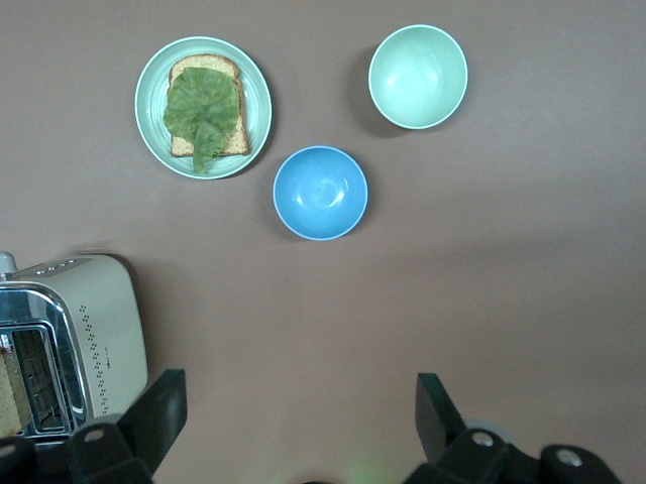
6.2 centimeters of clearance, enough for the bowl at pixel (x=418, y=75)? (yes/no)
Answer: no
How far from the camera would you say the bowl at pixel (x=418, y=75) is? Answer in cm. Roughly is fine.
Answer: 57
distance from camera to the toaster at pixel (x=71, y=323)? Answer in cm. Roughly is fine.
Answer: 47
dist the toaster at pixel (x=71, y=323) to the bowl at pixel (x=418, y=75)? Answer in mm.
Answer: 572
